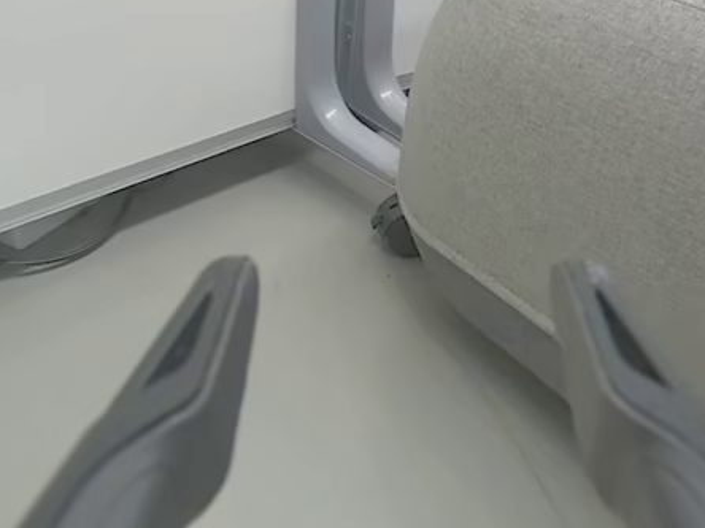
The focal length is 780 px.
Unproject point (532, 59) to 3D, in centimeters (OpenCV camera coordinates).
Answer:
(10.3, -11.7, 43.0)

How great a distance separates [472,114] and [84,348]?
0.35 m

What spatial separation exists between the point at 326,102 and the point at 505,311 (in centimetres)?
34.0

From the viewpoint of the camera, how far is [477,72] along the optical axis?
0.47 m

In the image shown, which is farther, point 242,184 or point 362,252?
point 242,184

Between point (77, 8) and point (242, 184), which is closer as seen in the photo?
point (77, 8)

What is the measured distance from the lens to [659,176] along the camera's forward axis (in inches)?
15.13

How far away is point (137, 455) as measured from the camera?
0.258ft

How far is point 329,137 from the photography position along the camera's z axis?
761 millimetres

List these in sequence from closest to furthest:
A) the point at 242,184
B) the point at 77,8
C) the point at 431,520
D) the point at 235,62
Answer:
the point at 431,520 < the point at 77,8 < the point at 235,62 < the point at 242,184

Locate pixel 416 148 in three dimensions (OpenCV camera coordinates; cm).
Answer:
(4.6, -8.2, 54.2)

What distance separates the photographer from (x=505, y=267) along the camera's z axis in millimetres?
499

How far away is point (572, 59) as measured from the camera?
41.0 centimetres

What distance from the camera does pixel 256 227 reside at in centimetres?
75.2

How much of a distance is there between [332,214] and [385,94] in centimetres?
14.3

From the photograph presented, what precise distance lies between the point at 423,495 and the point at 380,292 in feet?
0.68

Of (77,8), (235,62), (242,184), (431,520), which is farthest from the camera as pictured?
(242,184)

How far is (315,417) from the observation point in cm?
58.0

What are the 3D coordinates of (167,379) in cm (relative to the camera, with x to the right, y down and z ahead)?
(-2.0, 1.2, 8.7)

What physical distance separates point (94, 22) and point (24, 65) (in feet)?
0.20

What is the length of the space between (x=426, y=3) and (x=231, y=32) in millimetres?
249

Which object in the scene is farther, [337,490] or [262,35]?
[262,35]

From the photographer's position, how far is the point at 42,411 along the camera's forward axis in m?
0.58
